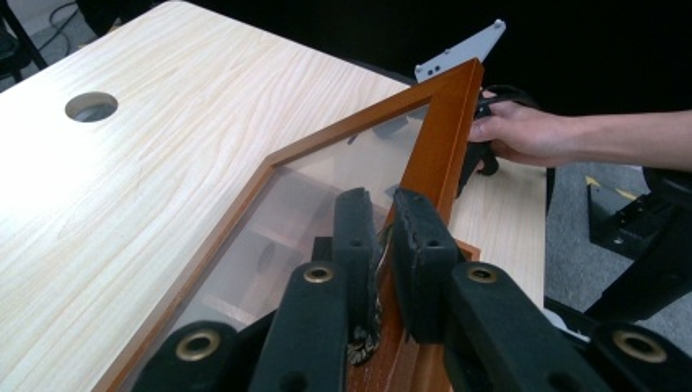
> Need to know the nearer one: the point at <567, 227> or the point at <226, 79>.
The point at <226, 79> is the nearer one.
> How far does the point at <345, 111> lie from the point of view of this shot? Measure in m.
The depth is 0.460 m.
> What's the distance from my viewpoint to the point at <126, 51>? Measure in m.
Maybe 0.454 m.
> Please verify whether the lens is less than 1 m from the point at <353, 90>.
Yes
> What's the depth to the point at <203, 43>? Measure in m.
It's about 0.493 m away.
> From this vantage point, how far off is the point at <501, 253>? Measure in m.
Close to 0.372 m.
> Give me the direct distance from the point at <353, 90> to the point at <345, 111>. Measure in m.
Estimated: 0.049 m.
